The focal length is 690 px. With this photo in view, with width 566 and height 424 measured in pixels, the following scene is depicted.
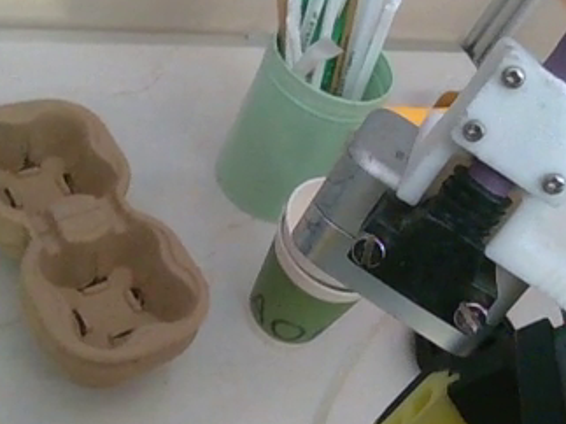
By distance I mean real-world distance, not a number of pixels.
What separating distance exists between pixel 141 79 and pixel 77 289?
271 millimetres

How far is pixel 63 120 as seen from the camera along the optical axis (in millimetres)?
518

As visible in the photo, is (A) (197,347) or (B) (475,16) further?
(B) (475,16)

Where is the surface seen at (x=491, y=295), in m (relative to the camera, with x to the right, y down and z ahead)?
(0.035, 0.014, 0.114)

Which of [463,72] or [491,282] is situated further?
[463,72]

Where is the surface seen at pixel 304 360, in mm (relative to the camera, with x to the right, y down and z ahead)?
(17, 119, 551)

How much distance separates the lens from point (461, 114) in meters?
0.109

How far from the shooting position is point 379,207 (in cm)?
11.5

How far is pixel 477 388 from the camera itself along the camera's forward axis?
6.55 inches

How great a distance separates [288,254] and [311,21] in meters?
0.199

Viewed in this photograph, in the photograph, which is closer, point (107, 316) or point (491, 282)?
point (491, 282)

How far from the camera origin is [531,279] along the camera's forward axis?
0.111 meters

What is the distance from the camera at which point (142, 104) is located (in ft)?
2.163

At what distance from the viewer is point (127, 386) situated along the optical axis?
48.6 cm

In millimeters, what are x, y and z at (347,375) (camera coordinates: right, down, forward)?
(53, 133, 556)

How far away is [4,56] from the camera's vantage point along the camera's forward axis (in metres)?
0.633

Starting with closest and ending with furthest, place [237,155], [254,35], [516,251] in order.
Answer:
[516,251] → [237,155] → [254,35]

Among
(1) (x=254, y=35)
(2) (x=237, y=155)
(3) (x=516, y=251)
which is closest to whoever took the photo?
(3) (x=516, y=251)

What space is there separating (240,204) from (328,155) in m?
0.101

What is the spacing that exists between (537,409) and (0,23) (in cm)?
66.9

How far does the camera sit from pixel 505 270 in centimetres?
11.3

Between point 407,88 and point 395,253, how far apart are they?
75.2 centimetres

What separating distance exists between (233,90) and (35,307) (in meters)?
0.365
